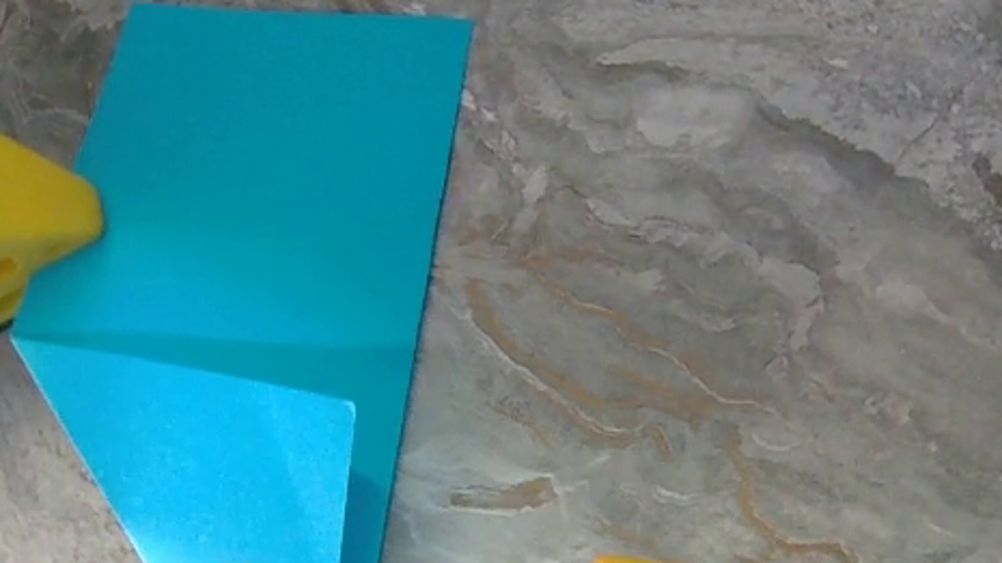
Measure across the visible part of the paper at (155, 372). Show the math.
Real span ≈ 9.8 cm
Opposite edges: (19, 349), (405, 415)
Apparent span = √((405 - 19)² + (415 - 349)²) = 392 px
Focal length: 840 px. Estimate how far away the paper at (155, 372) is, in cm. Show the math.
Distance from the camera = focal length × real span / apparent span = 840 × 9.8 / 392 = 21.0 cm
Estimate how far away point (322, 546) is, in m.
0.182
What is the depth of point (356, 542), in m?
0.189
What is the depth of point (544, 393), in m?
0.184
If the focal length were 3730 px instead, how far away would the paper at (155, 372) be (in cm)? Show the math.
Distance from the camera = focal length × real span / apparent span = 3730 × 9.8 / 392 = 93.2 cm
